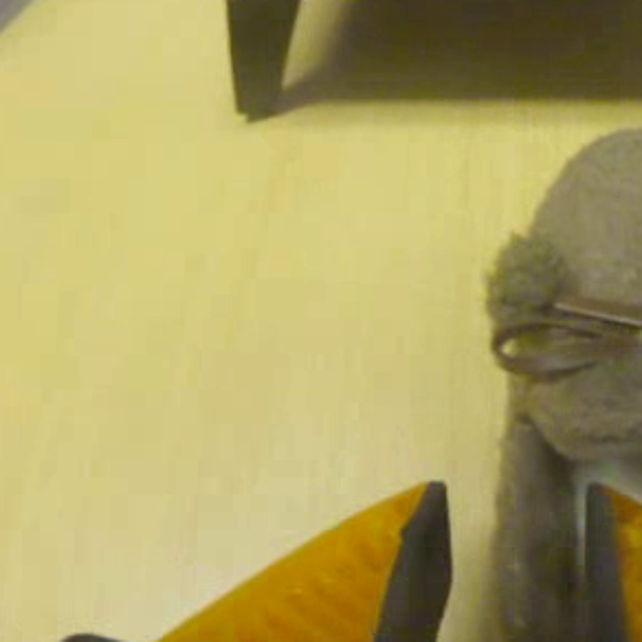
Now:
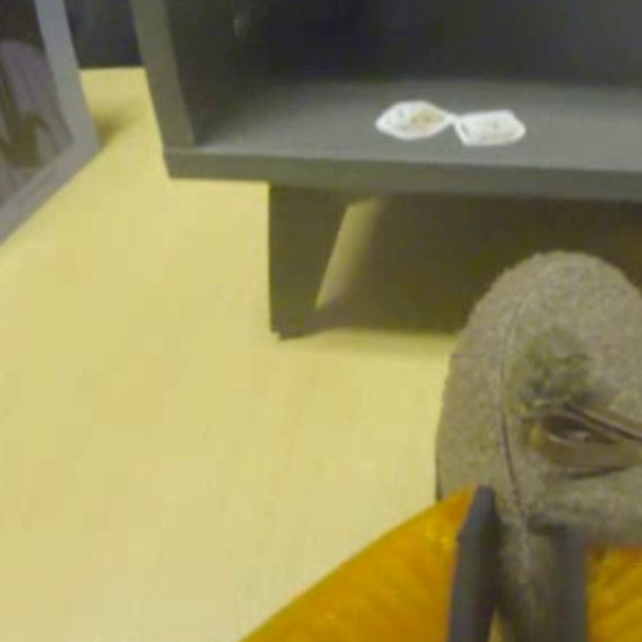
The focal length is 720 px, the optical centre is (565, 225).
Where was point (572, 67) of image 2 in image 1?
out of view
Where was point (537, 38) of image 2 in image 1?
out of view
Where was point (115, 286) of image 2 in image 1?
[71, 101]
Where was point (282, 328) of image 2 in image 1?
[248, 110]
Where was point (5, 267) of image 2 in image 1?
out of view
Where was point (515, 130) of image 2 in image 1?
out of view
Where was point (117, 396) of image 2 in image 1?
[70, 211]
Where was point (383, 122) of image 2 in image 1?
out of view
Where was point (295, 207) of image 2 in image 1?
out of view
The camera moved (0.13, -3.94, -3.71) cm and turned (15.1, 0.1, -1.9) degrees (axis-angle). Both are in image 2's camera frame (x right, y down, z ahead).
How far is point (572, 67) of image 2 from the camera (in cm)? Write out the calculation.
In image 1: out of view, so can't triangulate
Estimated depth ≈ 32.7 cm
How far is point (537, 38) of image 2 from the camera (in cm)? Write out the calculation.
In image 1: out of view, so can't triangulate
Estimated depth ≈ 36.1 cm
